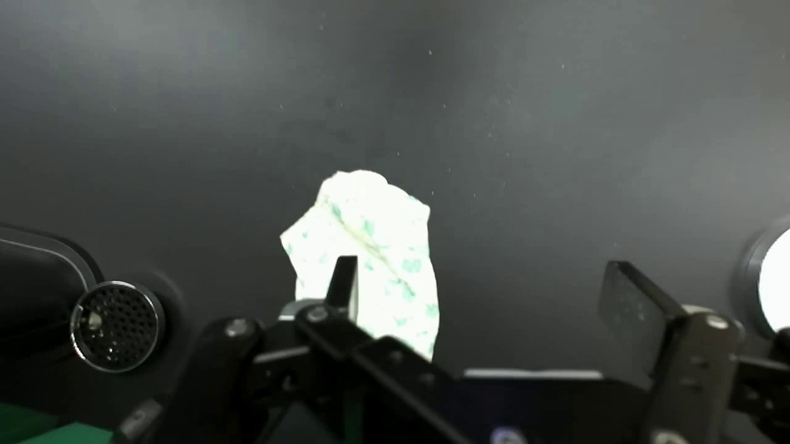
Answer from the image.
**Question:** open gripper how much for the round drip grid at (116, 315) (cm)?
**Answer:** 9.4 centimetres.

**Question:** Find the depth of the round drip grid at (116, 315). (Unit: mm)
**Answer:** 459 millimetres.

